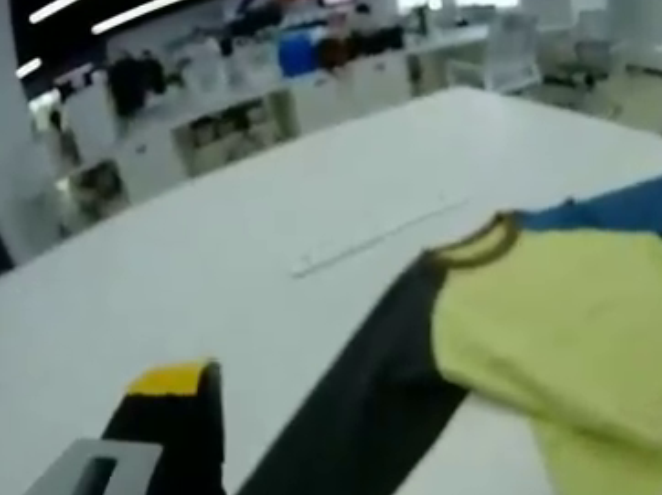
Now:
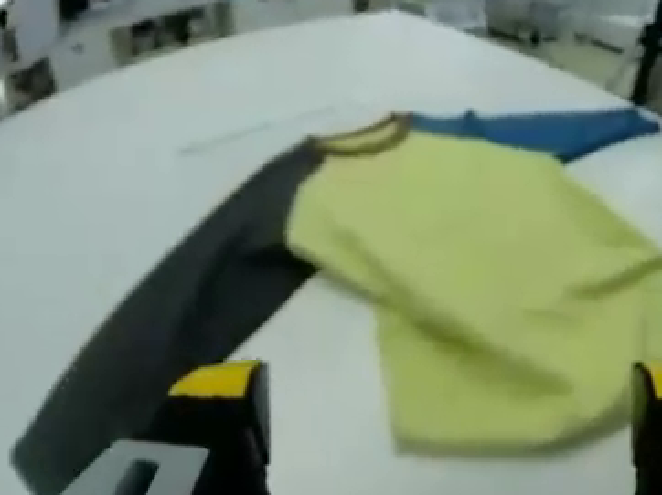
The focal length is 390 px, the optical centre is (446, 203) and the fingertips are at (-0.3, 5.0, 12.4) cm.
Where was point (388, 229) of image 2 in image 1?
[527, 340]
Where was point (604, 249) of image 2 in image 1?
out of view
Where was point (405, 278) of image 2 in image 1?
[553, 387]
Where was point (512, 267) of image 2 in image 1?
[642, 358]
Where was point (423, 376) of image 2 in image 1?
[591, 476]
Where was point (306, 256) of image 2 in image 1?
[456, 378]
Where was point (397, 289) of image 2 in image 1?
[549, 399]
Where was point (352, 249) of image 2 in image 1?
[499, 366]
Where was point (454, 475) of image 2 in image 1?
out of view
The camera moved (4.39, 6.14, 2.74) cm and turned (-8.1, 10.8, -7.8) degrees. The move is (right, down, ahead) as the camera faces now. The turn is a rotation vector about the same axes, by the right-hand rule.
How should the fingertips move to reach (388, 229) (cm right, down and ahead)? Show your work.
In image 1: (527, 340)
Lens distortion: too large to triangulate
Depth by eye ≈ 33.4 cm
Right of the camera = (x − centre x) × depth / focal length = (388 − 446) × 33.4 / 390 = -5.0 cm
Down from the camera = (y − centre y) × depth / focal length = (229 − 203) × 33.4 / 390 = 2.2 cm
Offset = (right, down, depth) − fingertips = (-5.0, 2.2, 33.4) − (-0.3, 5.0, 12.4) = (-4.7, -2.8, 21.0) cm
If I closed now, would that point be between the fingertips? no
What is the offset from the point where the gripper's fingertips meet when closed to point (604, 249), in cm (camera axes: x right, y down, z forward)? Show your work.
In image 1: out of view, so can't triangulate
Depth by eye ≈ 33.8 cm
Right of the camera ≈ 14.6 cm
Down from the camera ≈ 4.3 cm
Offset = (right, down, depth) − fingertips = (14.6, 4.3, 33.8) − (-0.3, 5.0, 12.4) = (14.9, -0.7, 21.4) cm
If I closed now, would that point be between the fingertips? no
